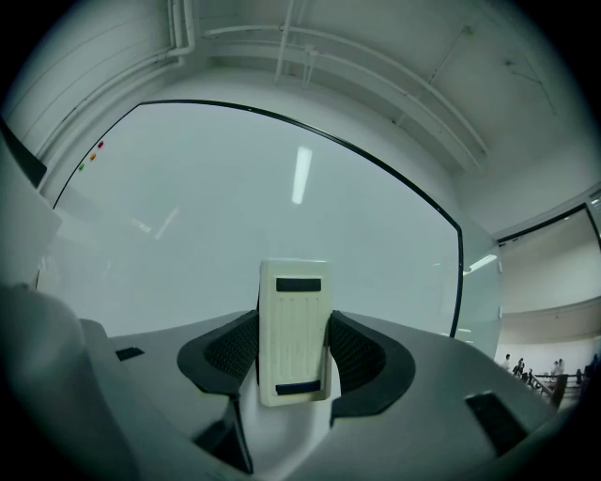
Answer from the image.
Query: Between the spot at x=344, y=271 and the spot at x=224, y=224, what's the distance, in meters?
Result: 0.15 meters
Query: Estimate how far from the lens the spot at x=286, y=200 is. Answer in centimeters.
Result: 18 centimeters
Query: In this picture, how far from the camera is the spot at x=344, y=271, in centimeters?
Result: 16 centimeters
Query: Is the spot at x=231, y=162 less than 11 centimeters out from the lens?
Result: nope
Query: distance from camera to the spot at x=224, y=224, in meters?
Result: 0.16 meters
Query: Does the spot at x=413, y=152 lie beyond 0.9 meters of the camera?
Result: yep
